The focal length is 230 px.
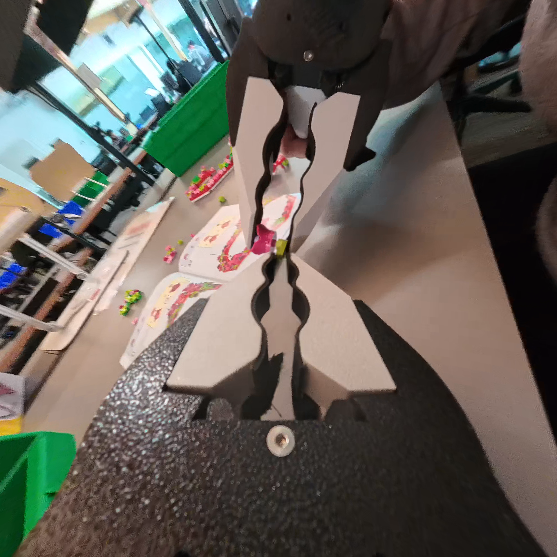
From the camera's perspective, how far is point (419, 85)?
0.210 m

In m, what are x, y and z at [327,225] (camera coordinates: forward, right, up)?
(0.211, 0.044, 0.048)

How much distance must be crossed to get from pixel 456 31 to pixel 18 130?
7200 mm

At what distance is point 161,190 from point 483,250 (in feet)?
2.405

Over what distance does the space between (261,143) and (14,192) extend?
2.030 feet

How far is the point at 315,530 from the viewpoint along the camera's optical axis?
3.9cm

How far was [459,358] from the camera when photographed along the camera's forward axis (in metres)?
0.111

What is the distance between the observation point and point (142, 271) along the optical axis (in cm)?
41.0

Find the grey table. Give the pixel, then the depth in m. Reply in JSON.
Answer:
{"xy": [407, 256], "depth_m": 0.154}

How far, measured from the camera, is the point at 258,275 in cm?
11.0

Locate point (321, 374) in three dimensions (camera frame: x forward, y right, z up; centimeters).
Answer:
(6.7, 1.2, -2.7)

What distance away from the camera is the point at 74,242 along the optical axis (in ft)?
5.189

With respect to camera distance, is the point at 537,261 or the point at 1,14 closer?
the point at 537,261

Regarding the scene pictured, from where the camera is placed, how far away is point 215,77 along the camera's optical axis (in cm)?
51.1

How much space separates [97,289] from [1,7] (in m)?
0.485

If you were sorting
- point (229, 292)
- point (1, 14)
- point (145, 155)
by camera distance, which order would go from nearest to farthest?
1. point (229, 292)
2. point (1, 14)
3. point (145, 155)

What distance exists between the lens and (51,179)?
1.512 m

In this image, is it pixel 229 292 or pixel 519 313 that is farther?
pixel 519 313
